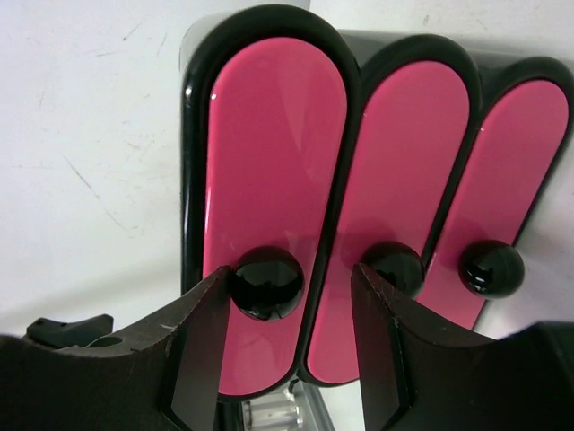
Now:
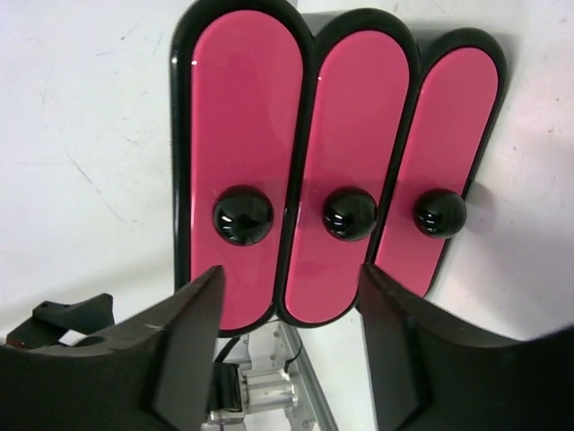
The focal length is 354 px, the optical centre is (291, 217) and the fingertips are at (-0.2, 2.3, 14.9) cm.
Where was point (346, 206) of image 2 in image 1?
[389, 266]
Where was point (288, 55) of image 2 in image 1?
[329, 89]
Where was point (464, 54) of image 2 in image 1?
[533, 87]
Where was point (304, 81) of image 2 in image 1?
[347, 119]
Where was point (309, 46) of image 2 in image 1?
[355, 78]
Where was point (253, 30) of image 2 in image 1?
[288, 61]
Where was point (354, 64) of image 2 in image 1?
[407, 99]
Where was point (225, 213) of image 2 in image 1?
[246, 280]
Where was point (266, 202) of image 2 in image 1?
[295, 266]
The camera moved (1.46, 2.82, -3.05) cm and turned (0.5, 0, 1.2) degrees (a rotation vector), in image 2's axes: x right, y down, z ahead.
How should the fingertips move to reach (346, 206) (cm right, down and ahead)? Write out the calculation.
Match in image 1: (389, 266)
Lens distortion: small
Corrected for the turn = (389, 266) rotated by (-0.5, 0, -1.2) degrees = (390, 267)
Parallax in y = 267 − 206 = 61 px
Pixels from centre = 267 − 217 = 50 px
Depth = (focal length × move down − pixels from centre × move ahead) ÷ parallax = (354 × 2.82 − 50 × (-3.05)) ÷ 61 = (998.28 − (-152.5)) ÷ 61 = 1150.78 ÷ 61 = 18.9 cm
Right of the camera = (x − centre x) × depth ÷ focal length = (346 − 291) × 18.9 ÷ 354 = 2.9 cm
Down from the camera = (y − centre y) × depth ÷ focal length = (206 − 217) × 18.9 ÷ 354 = -0.6 cm
Offset = (right, down, depth) − fingertips = (2.9, -0.6, 18.9) − (-0.2, 2.3, 14.9) = (3.1, -2.9, 4.0) cm
Between the fingers? no
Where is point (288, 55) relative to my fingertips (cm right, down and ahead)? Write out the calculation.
Match in image 1: (329, 89)
Lens distortion: small
Corrected for the turn = (329, 89) rotated by (-0.5, 0, -1.2) degrees = (326, 92)
Parallax in x = 326 − 288 = 38 px
Pixels from centre = 326 − 291 = 35 px
Depth = (focal length × move right − pixels from centre × move ahead) ÷ parallax = (354 × 1.46 − 35 × (-3.05)) ÷ 38 = (516.84 − (-106.75)) ÷ 38 = 623.59 ÷ 38 = 16.4 cm
Right of the camera = (x − centre x) × depth ÷ focal length = (288 − 291) × 16.4 ÷ 354 = -0.1 cm
Down from the camera = (y − centre y) × depth ÷ focal length = (55 − 217) × 16.4 ÷ 354 = -7.5 cm
Offset = (right, down, depth) − fingertips = (-0.1, -7.5, 16.4) − (-0.2, 2.3, 14.9) = (0.1, -9.8, 1.5) cm
Between the fingers? no
